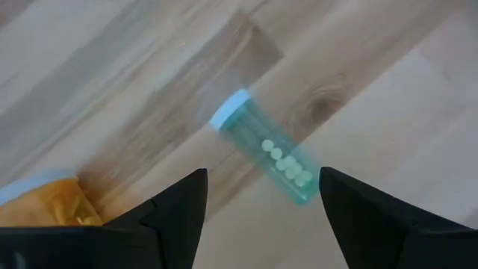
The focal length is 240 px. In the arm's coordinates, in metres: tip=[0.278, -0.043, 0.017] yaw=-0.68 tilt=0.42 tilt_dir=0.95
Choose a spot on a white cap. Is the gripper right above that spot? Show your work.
White cap: at (241, 96)
Going straight down, the gripper lands at: (260, 173)
Error right in the picture ≈ -0.011 m
Error up in the picture ≈ 0.045 m
Picture right, in the arm's axes = (cos(yaw), sin(yaw)) = (cos(-0.68), sin(-0.68)) = (0.778, -0.629)
Picture up, in the arm's axes = (-sin(yaw), cos(yaw)) = (0.629, 0.778)
Move = error right × picture right + error up × picture up = -0.011 × (0.778, -0.629) + 0.045 × (0.629, 0.778) = (0.020, 0.042) m
Goal = tip + move = (0.278, -0.043) + (0.020, 0.042) = (0.298, -0.001) m
Length of the move = √(0.020² + 0.042²) = 0.047 m
Lined up (within 0.02 m)? 0.047 ≥ 0.02, so no
